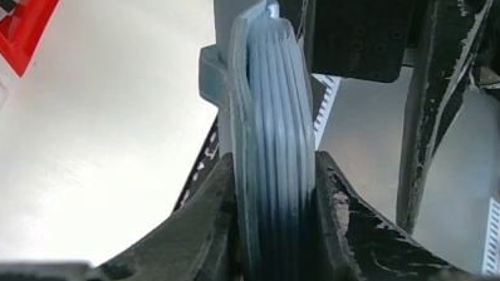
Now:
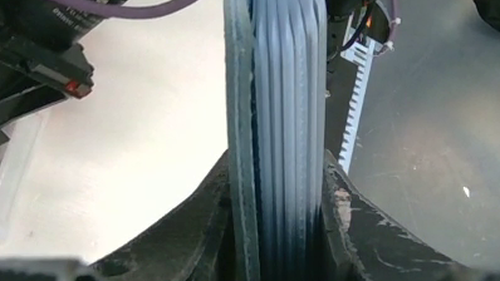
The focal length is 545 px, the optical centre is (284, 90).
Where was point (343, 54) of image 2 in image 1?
[315, 75]
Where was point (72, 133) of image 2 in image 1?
[33, 114]
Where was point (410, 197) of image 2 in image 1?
hidden
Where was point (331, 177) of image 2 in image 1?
on the gripper
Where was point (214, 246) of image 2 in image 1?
on the gripper
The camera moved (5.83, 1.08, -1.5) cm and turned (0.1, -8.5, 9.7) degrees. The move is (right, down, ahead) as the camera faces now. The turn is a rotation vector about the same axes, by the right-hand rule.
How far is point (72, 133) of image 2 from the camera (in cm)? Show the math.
In image 1: (33, 114)
Lens distortion: small
Corrected for the turn = (33, 114) rotated by (-0.1, 8.5, -9.7) degrees = (132, 147)
Disparity in x = 132 - 72 = 60 px
Pixels from centre = 132 - 284 = -152 px
Depth = (focal length × move right - pixels from centre × move ahead) / disparity = (545 × 5.83 - (-152) × (-1.5)) / 60 = (3177.35 - 228) / 60 = 2949.35 / 60 = 49.2 cm
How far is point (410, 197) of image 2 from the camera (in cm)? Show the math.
In image 1: hidden, so can't triangulate
Depth by eye ≈ 64.1 cm
